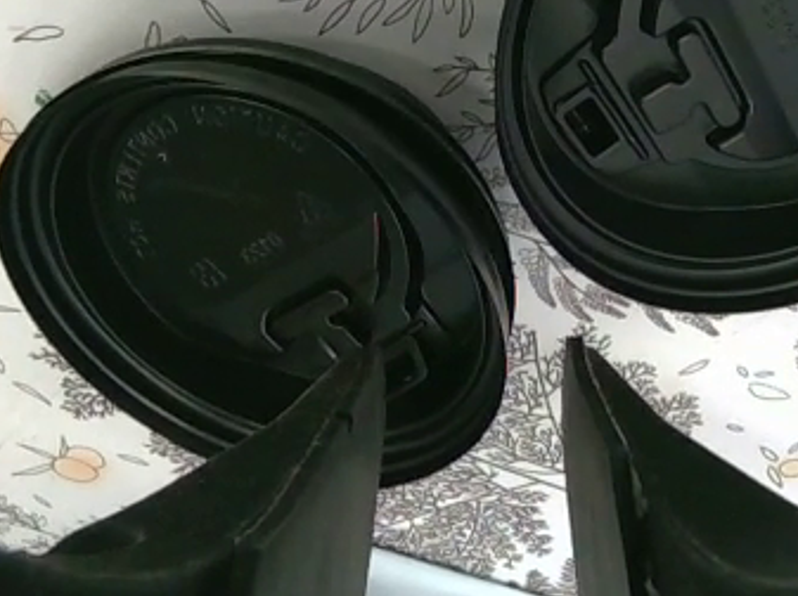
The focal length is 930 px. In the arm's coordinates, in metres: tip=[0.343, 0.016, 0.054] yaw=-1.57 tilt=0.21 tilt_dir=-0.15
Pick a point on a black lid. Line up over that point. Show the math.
Black lid: pixel (794, 22)
Where the gripper would land: (471, 309)
Gap right in the picture ≈ 0.054 m
Gap up in the picture ≈ 0.042 m
Picture right, in the arm's axes = (cos(yaw), sin(yaw)) = (cos(-1.57), sin(-1.57)) = (0.001, -1.000)
Picture up, in the arm's axes = (-sin(yaw), cos(yaw)) = (1.000, 0.001)
Move = gap right × picture right + gap up × picture up = 0.054 × (0.001, -1.000) + 0.042 × (1.000, 0.001) = (0.042, -0.054) m
Goal = tip + move = (0.343, 0.016) + (0.042, -0.054) = (0.385, -0.038) m
Distance to move = √(0.042² + (-0.054)²) = 0.068 m
Lined up before the move (within 0.02 m)? 0.068 ≥ 0.02, so no
